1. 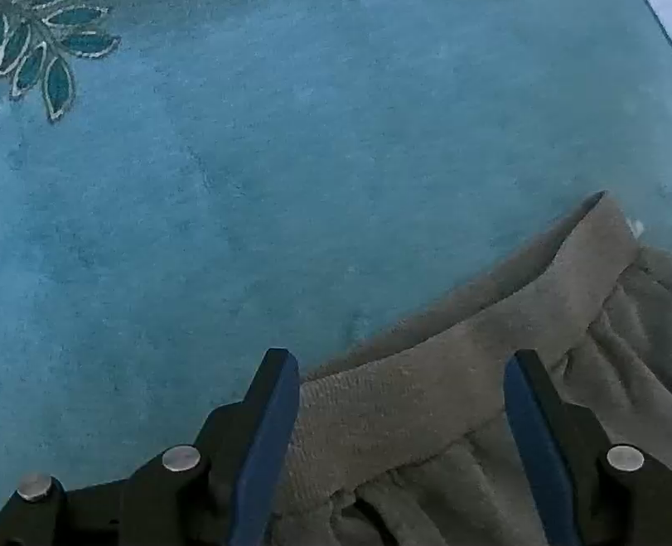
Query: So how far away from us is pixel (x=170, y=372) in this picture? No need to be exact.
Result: 17 centimetres.
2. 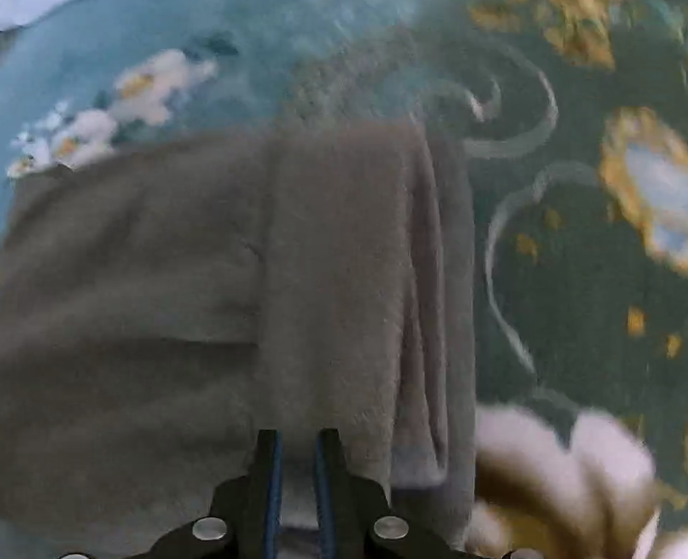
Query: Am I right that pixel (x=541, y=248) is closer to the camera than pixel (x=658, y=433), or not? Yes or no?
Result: No
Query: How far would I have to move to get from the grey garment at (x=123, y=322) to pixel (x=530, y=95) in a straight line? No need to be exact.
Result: 21 centimetres
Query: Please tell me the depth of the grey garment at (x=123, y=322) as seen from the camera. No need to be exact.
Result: Somewhere near 16 centimetres.
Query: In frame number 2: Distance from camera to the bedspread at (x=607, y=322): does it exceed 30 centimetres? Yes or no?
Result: No
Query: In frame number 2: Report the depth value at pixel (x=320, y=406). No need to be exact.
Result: Roughly 12 centimetres from the viewpoint.
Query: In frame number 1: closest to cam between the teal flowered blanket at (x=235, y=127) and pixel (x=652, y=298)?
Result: The teal flowered blanket at (x=235, y=127), by the look of it.
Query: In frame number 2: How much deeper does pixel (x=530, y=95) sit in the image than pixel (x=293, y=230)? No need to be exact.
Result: About 5 centimetres.
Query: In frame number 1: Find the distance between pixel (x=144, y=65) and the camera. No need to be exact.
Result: I'd say 19 centimetres.
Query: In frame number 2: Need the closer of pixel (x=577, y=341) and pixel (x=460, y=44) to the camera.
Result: Pretty sure it's pixel (x=577, y=341).
